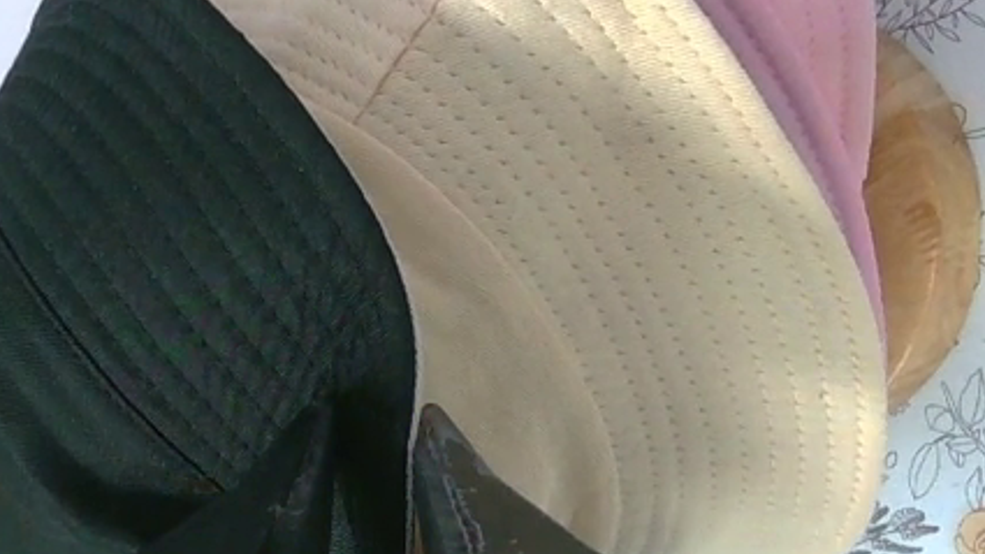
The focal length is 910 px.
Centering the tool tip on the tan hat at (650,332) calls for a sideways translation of 5 centimetres right.
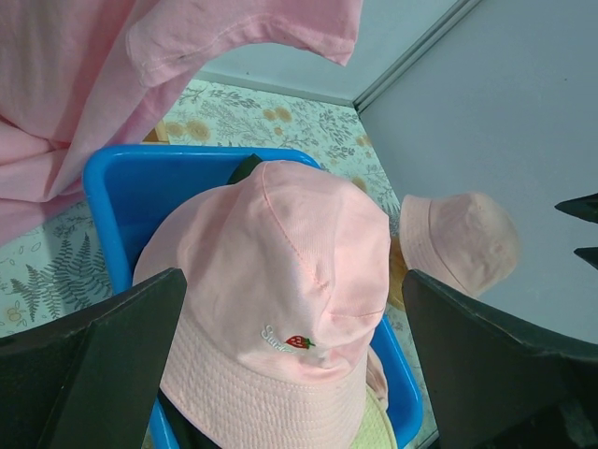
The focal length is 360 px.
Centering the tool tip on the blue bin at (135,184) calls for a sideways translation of 18 centimetres left.
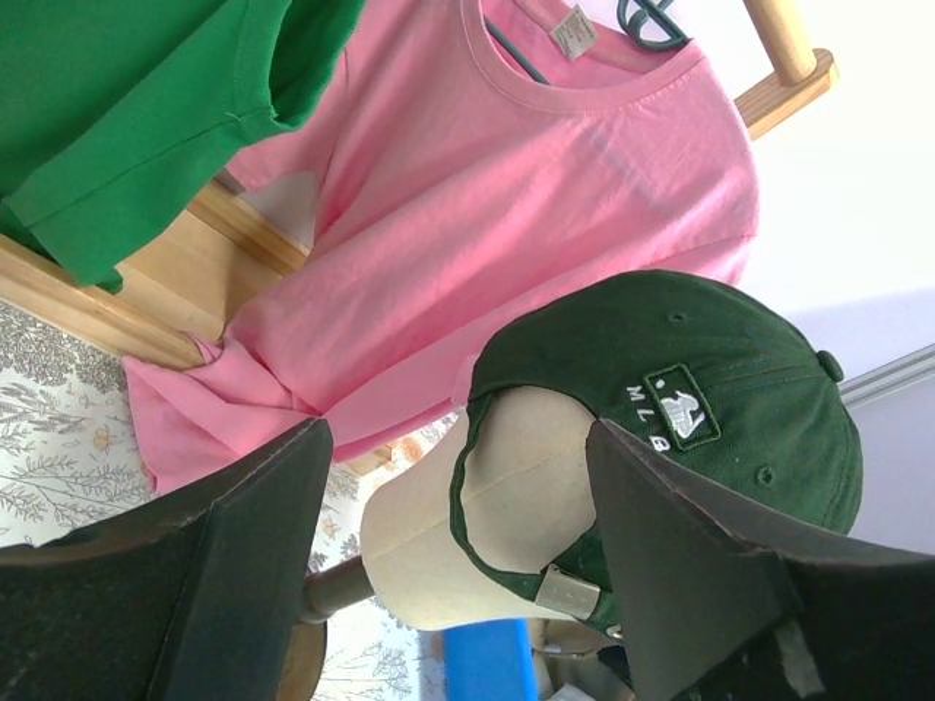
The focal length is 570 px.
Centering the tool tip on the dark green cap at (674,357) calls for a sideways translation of 8 centimetres right.
